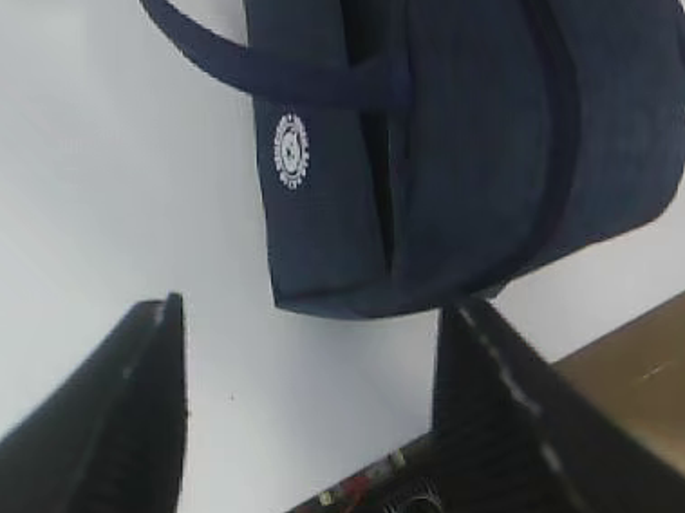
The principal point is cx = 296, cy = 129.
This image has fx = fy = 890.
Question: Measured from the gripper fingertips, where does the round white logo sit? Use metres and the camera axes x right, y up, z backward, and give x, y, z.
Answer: -0.005, 0.026, -0.272

